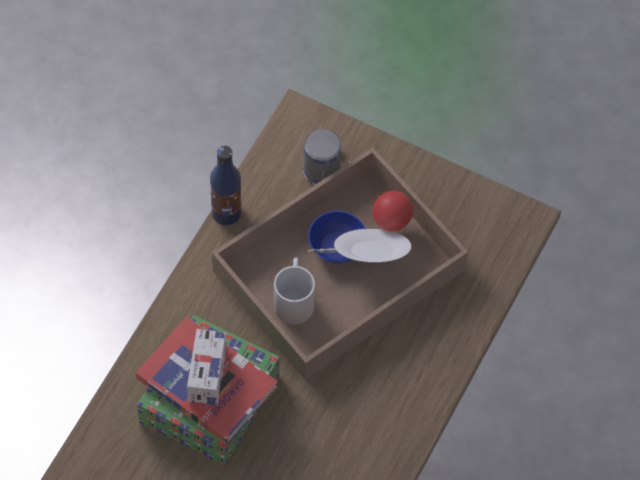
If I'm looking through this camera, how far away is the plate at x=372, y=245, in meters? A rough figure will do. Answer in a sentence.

It's 4.4 meters away.

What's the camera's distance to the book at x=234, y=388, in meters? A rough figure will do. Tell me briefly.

Depth: 4.2 meters.

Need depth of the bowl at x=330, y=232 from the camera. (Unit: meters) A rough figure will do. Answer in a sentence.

It's 4.5 meters away.

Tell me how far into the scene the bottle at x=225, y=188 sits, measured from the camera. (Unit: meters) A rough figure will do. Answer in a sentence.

I'd estimate 4.4 meters.

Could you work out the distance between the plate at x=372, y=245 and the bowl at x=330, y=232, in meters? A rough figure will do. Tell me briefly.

About 0.1 meters apart.

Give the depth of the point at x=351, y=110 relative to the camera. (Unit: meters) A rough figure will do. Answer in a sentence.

The camera is 5.7 meters from the point at x=351, y=110.

